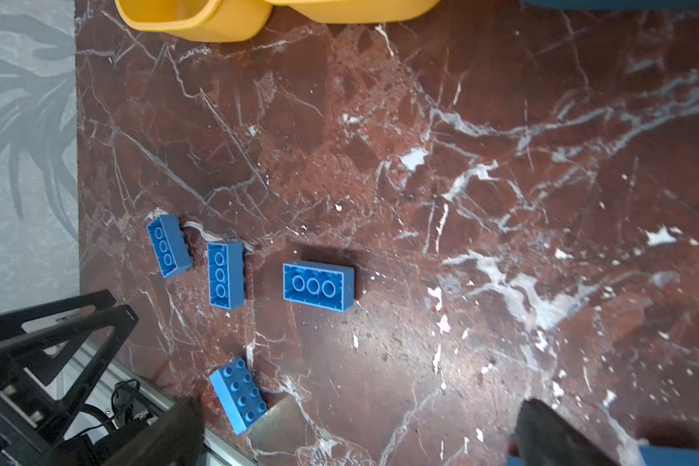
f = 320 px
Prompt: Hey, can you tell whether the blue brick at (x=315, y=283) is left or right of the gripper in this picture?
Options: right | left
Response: left

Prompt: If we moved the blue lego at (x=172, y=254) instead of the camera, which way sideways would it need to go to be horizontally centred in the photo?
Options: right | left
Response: right

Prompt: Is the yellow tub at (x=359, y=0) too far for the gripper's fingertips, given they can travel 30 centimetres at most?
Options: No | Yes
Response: No

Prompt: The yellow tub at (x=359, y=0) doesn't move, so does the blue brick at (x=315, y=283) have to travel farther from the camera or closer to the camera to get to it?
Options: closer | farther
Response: closer

